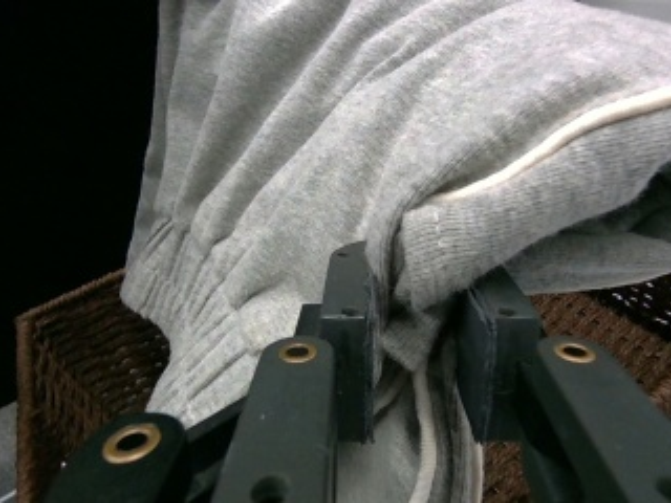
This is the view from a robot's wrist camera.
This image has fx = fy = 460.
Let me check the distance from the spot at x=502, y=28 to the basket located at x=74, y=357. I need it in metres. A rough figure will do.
Approximately 0.33m.
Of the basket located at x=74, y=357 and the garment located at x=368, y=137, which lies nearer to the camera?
The garment.
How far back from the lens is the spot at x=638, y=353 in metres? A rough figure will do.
Approximately 0.31m.
